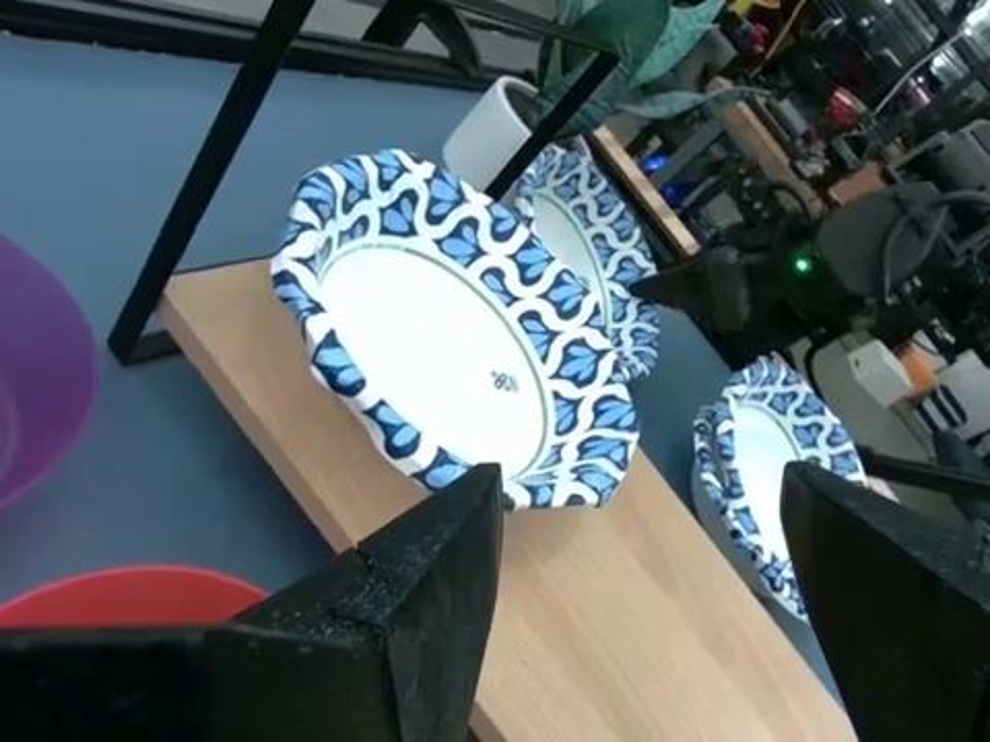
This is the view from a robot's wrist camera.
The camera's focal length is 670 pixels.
Prompt: The gripper tips — how far from the purple bowl located at x=7, y=349 (cm)? Digits only.
Response: 24.7

